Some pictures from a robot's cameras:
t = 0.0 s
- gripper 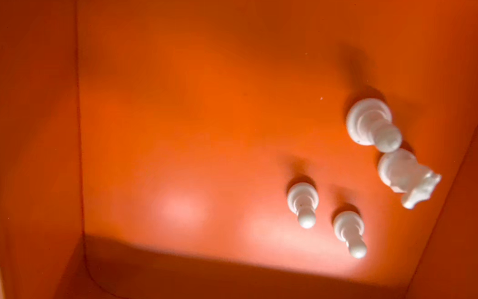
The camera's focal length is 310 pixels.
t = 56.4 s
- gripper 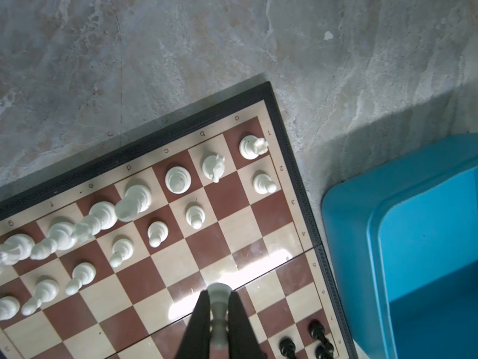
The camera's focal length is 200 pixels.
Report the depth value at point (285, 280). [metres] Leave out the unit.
0.196

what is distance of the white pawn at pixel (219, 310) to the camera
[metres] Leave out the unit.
0.092

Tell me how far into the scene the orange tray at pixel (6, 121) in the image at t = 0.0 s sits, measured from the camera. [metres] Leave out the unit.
0.106

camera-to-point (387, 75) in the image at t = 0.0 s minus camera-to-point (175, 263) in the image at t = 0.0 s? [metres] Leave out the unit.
-0.042

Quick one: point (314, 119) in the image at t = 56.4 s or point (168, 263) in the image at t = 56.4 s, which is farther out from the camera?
point (314, 119) in the image at t = 56.4 s

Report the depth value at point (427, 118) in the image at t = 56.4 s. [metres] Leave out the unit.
0.234

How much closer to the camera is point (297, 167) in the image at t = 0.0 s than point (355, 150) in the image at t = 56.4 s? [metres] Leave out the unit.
0.069

